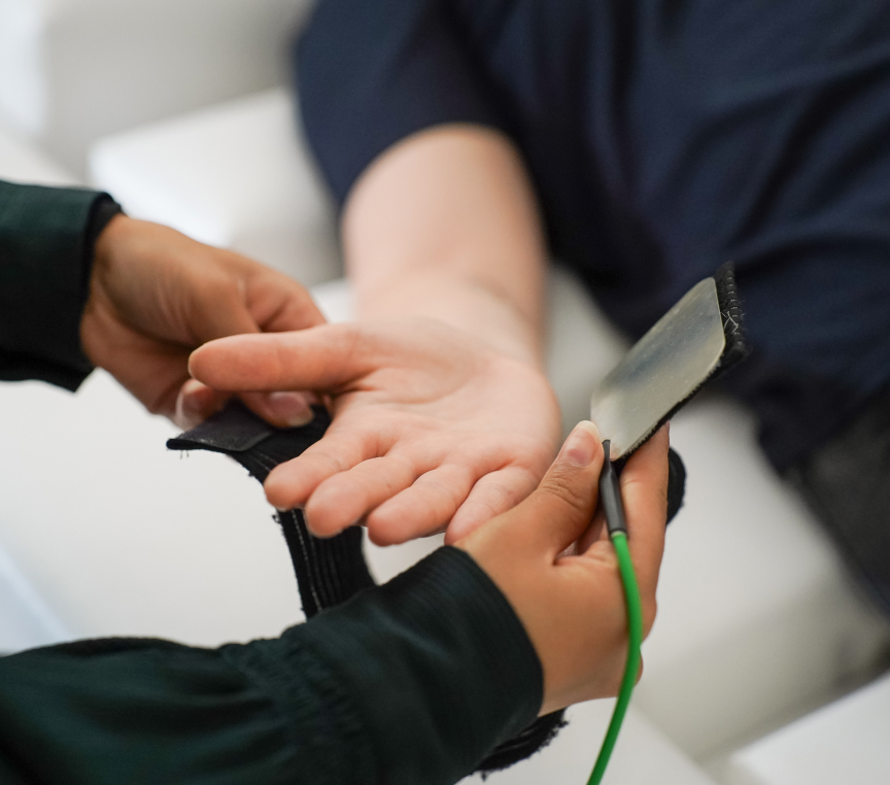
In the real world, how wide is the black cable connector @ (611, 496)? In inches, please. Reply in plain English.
Measured across, the black cable connector @ (611, 496) comes to 0.3 inches.
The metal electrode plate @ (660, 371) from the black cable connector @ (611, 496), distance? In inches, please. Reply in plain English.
The metal electrode plate @ (660, 371) and the black cable connector @ (611, 496) sit about 1.9 inches from each other.
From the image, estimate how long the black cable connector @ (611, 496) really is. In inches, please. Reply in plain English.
At full length, the black cable connector @ (611, 496) measures close to 1.2 inches.
